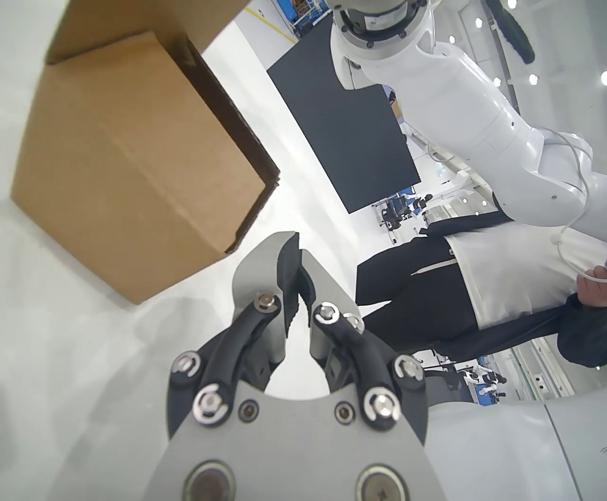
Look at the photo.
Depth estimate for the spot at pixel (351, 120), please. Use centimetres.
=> From the lens, the spot at pixel (351, 120) is about 92.5 centimetres away.
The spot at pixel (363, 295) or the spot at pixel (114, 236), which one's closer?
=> In the comparison between the spot at pixel (114, 236) and the spot at pixel (363, 295), the closer to the camera is the spot at pixel (114, 236).
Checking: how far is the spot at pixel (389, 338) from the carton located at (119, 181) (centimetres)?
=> From the spot at pixel (389, 338) to the carton located at (119, 181) it is 82.2 centimetres.
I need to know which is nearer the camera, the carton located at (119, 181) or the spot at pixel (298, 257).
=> Checking the carton located at (119, 181) against the spot at pixel (298, 257), the one with less depth is the carton located at (119, 181).
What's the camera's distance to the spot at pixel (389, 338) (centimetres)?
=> The estimated depth of the spot at pixel (389, 338) from the camera is 74.2 centimetres.
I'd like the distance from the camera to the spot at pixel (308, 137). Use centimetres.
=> The spot at pixel (308, 137) sits 100.3 centimetres from the camera.
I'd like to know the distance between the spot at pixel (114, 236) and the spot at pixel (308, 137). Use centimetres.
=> A string stretched from the spot at pixel (114, 236) to the spot at pixel (308, 137) would measure 105.0 centimetres.
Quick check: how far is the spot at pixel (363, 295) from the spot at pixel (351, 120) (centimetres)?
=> As the crow flies, the spot at pixel (363, 295) to the spot at pixel (351, 120) is 71.4 centimetres.
